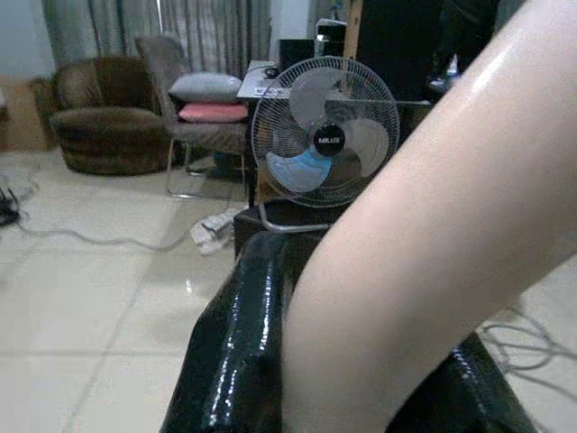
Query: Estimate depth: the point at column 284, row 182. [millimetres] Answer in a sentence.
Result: In this image, the depth of the point at column 284, row 182 is roughly 1047 millimetres.
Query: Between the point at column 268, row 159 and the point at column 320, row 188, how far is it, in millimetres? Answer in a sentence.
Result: Between the point at column 320, row 188 and the point at column 268, row 159, the distance is 168 millimetres.
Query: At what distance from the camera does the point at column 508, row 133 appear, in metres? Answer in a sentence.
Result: From the lens, the point at column 508, row 133 is about 0.058 metres away.
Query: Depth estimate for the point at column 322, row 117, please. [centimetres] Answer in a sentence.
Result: In camera coordinates, the point at column 322, row 117 has a depth of 97.6 centimetres.
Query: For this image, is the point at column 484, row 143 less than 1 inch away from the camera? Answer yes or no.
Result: no
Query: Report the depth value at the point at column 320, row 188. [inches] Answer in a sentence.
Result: The depth of the point at column 320, row 188 is 41.1 inches.
